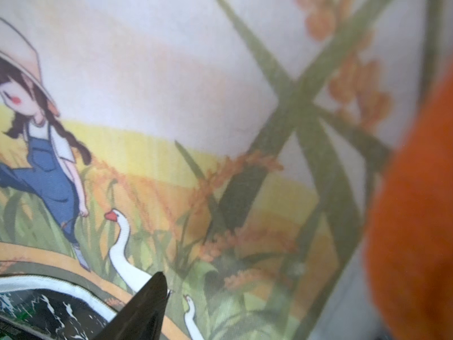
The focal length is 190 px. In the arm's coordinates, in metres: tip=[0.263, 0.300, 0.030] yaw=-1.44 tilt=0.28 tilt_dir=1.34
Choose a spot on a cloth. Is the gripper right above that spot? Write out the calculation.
Cloth: at (42, 180)
Going straight down, the gripper lands at: (237, 280)
Gap right in the picture ≈ -0.107 m
Gap up in the picture ≈ 0.040 m
Picture right, in the arm's axes = (cos(yaw), sin(yaw)) = (cos(-1.44), sin(-1.44)) = (0.130, -0.991)
Picture up, in the arm's axes = (-sin(yaw), cos(yaw)) = (0.991, 0.130)
Move = gap right · picture right + gap up · picture up = -0.107 · (0.130, -0.991) + 0.040 · (0.991, 0.130) = (0.026, 0.111) m
New position = tip + move = (0.263, 0.300) + (0.026, 0.111) = (0.289, 0.411) m
Distance to move = √(0.026² + 0.111²) = 0.114 m
Lined up (within 0.02 m)? 0.114 ≥ 0.02, so no
